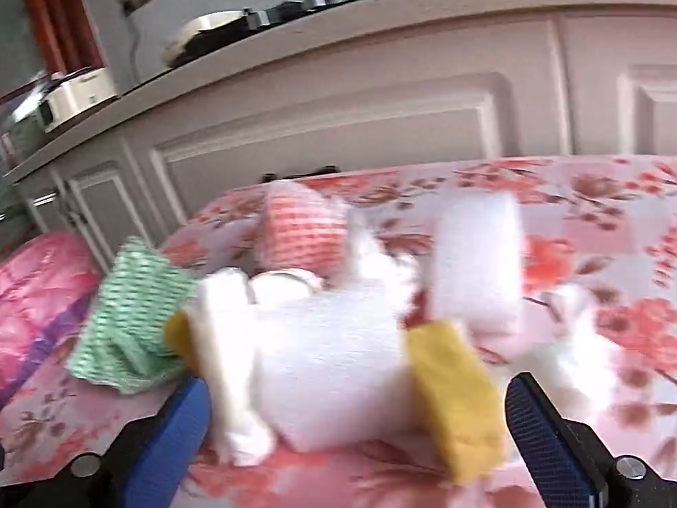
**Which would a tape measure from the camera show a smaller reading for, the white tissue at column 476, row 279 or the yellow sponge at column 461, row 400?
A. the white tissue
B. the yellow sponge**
B.

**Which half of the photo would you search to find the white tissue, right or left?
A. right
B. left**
A.

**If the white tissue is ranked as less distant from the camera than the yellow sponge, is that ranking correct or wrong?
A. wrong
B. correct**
A.

